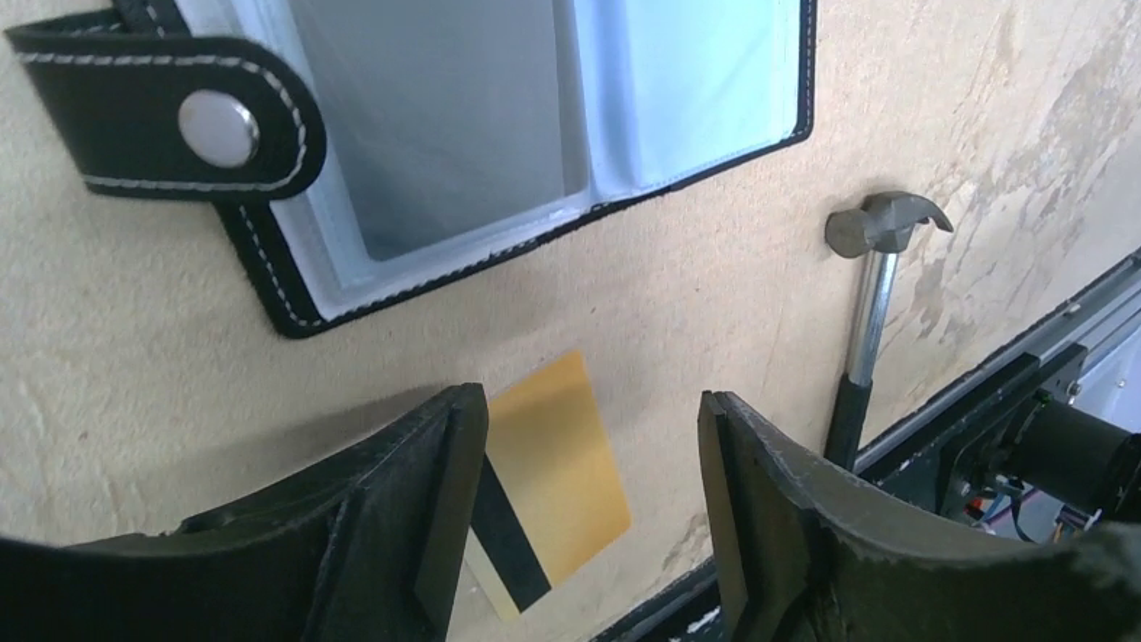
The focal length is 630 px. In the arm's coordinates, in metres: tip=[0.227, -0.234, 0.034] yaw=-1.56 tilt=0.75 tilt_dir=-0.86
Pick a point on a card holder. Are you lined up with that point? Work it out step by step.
Card holder: pixel (544, 80)
Spot straight below the gripper: (534, 357)
Error right in the image ≈ -0.001 m
Error up in the image ≈ 0.072 m
Image right, in the arm's axes = (cos(yaw), sin(yaw)) = (cos(-1.56), sin(-1.56)) = (0.011, -1.000)
Image up, in the arm's axes = (-sin(yaw), cos(yaw)) = (1.000, 0.011)
Move = error right · image right + error up · image up = -0.001 · (0.011, -1.000) + 0.072 · (1.000, 0.011) = (0.072, 0.002) m
Target = tip + move = (0.227, -0.234) + (0.072, 0.002) = (0.299, -0.232) m
Length of the move = √(0.072² + 0.002²) = 0.072 m
Lined up (within 0.02 m)? 0.072 ≥ 0.02, so no
